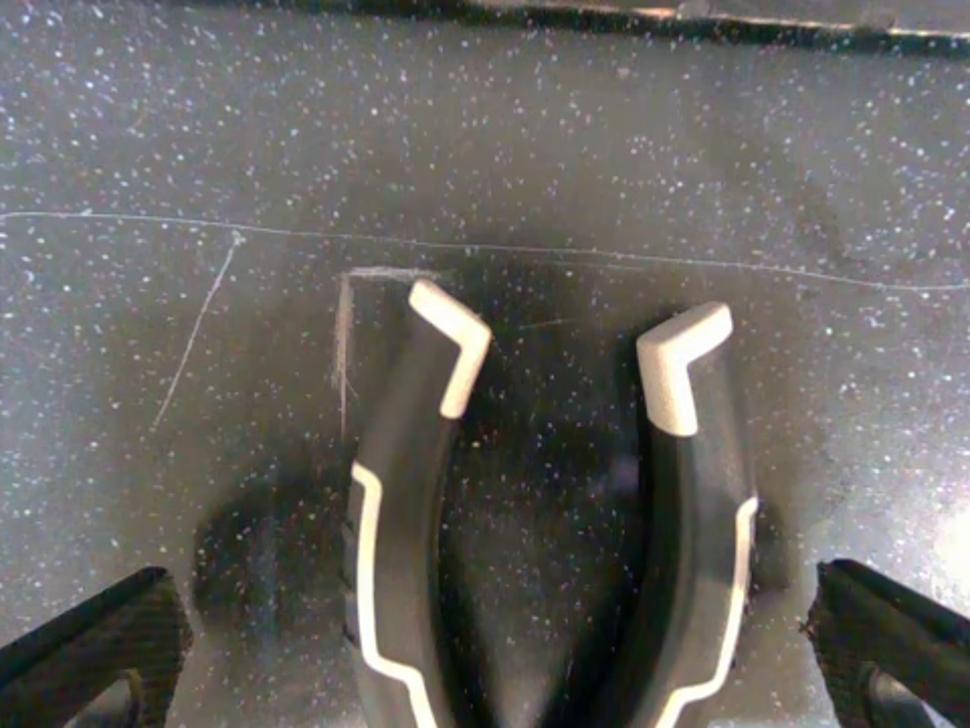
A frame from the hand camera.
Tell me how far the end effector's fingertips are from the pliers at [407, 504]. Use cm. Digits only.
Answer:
2.3
